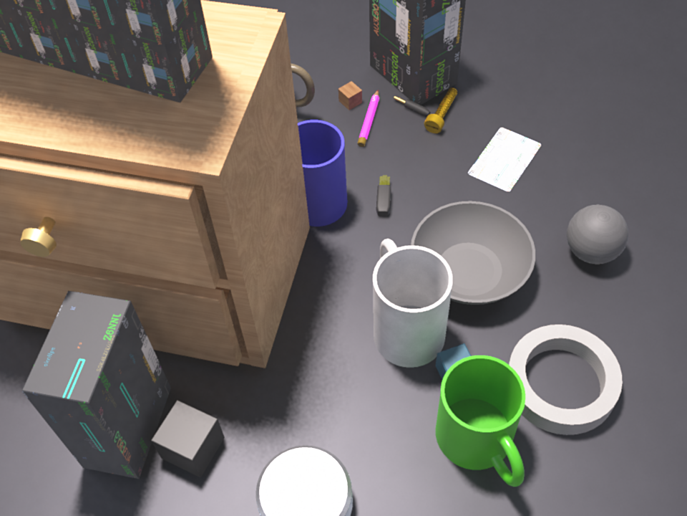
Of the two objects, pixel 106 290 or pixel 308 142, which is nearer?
pixel 106 290

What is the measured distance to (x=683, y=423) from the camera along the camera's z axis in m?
0.80

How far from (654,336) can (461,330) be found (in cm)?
19.4

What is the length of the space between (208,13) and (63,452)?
16.99 inches

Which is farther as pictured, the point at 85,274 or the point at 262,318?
the point at 262,318

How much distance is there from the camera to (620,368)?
80.5 centimetres

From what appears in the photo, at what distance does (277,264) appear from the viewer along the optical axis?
0.82m

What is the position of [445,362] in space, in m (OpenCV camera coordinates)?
(0.098, 0.101, 0.808)

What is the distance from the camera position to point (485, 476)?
2.537ft

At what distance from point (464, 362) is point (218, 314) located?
0.734 feet

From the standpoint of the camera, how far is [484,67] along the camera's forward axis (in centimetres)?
108.1

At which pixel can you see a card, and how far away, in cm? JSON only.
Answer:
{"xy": [504, 159], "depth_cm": 99.0}

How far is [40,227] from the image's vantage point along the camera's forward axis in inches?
26.48

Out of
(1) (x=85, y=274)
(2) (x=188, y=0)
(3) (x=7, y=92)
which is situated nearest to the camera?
(2) (x=188, y=0)

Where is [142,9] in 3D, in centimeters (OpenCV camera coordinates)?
(-13.8, -17.0, 57.5)

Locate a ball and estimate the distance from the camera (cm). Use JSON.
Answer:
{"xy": [597, 233], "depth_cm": 85.6}

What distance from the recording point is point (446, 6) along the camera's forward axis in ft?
3.10

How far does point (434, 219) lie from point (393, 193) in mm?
83

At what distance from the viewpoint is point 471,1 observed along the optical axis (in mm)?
1156
